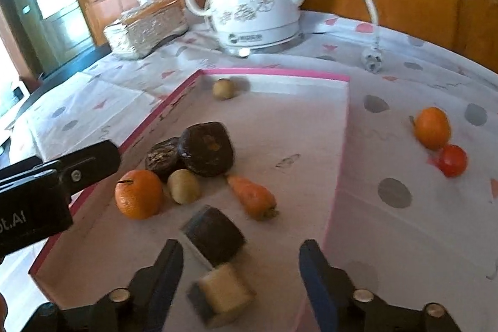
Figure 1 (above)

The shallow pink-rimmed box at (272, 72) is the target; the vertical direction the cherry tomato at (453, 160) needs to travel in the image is up.
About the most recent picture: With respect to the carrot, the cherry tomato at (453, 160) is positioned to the right in the frame.
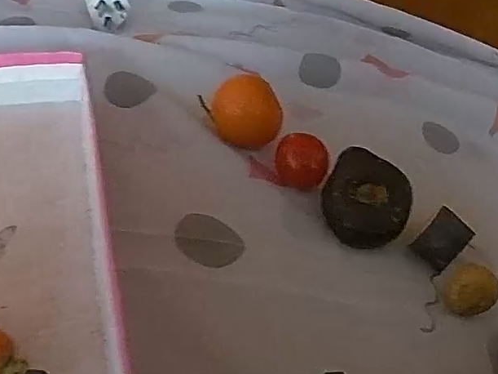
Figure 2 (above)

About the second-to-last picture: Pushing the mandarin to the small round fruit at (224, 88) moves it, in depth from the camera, farther
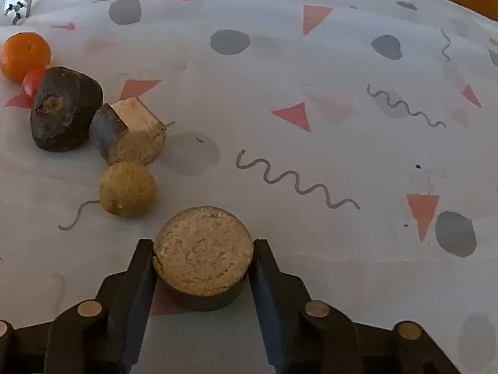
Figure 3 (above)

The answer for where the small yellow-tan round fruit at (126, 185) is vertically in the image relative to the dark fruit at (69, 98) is down.
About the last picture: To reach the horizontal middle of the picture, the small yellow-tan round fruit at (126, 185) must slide right.
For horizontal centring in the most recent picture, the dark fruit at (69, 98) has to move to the right.
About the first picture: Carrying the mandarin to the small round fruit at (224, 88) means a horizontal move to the left in the frame.
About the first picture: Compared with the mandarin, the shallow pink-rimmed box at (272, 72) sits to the left in the photo.
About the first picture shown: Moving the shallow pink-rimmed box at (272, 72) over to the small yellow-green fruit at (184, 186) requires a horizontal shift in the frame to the left.
